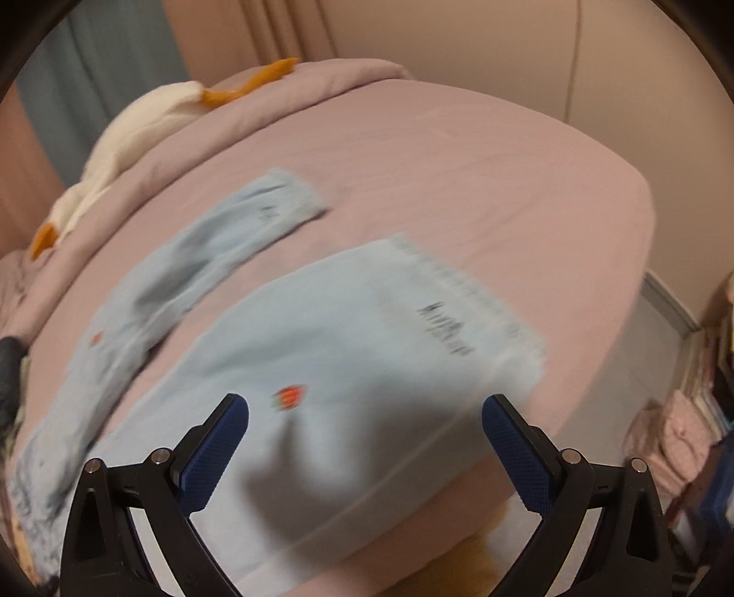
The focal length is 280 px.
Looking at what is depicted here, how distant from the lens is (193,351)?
0.603 ft

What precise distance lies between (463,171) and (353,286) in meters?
0.17

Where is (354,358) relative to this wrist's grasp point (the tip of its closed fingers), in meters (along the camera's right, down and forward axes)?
(-0.008, -0.013, 0.024)

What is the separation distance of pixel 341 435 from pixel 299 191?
0.23 meters

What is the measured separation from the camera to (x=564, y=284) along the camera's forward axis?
0.524 feet

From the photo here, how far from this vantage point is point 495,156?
0.811 feet

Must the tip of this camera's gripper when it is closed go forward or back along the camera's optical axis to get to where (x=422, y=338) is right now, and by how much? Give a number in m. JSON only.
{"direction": "forward", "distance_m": 0.021}

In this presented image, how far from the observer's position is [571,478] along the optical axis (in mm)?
52

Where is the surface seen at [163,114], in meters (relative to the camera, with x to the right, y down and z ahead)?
(-0.494, -0.487, 0.422)

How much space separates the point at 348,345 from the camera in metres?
0.16

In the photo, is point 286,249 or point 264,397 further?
point 286,249

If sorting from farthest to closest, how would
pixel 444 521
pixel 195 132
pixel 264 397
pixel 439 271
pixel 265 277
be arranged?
pixel 195 132 → pixel 265 277 → pixel 439 271 → pixel 264 397 → pixel 444 521

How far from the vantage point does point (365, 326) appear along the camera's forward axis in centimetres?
16.1

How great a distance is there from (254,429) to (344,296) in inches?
3.81

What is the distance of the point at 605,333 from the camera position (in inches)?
5.34

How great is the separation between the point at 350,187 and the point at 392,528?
0.877 ft

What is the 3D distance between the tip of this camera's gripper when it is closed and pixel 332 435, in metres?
0.03

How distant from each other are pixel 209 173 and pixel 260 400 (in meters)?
0.42

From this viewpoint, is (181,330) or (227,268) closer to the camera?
(181,330)

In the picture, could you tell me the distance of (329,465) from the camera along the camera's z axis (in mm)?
127

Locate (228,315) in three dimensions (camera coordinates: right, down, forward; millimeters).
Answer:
(-103, 1, 195)

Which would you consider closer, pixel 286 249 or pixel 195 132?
pixel 286 249

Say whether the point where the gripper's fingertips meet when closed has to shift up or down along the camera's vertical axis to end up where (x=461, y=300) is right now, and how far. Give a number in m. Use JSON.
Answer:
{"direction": "up", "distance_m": 0.045}

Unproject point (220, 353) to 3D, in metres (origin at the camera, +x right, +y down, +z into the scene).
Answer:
(-0.101, 0.027, 0.177)

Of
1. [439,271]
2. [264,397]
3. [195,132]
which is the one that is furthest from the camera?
[195,132]

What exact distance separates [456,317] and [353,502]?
0.11 meters

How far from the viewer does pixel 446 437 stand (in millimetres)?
121
